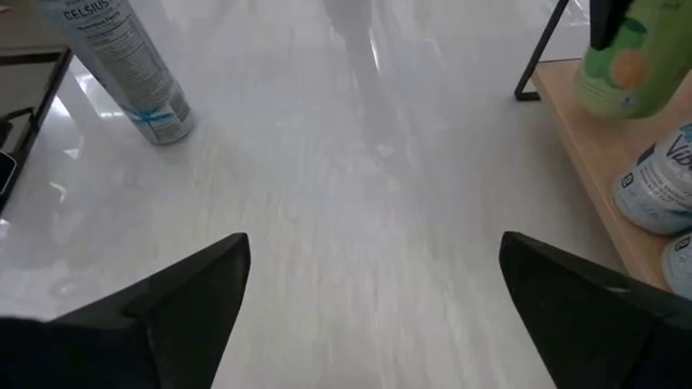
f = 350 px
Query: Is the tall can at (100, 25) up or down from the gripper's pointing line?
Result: It's up in the gripper's frame.
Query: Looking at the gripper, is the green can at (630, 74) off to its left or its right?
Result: Right, as far as I can tell.
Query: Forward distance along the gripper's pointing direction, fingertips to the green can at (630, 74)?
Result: Something like 17 centimetres.
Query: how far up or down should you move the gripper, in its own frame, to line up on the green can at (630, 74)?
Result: You'd move 5 centimetres up.
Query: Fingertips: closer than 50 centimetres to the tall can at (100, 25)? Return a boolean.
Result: True
